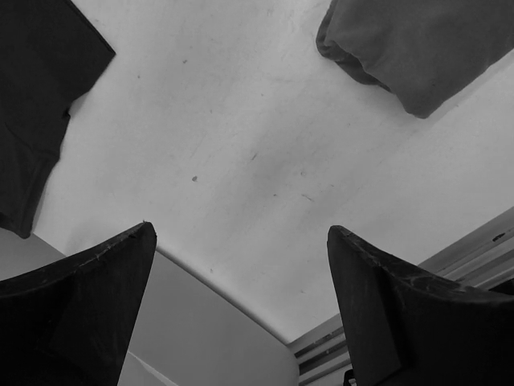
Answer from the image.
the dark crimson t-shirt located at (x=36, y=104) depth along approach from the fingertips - 18 cm
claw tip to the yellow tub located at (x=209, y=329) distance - 22 cm
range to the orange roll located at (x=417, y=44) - 16 cm
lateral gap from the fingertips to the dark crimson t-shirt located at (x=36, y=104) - left by 21 cm
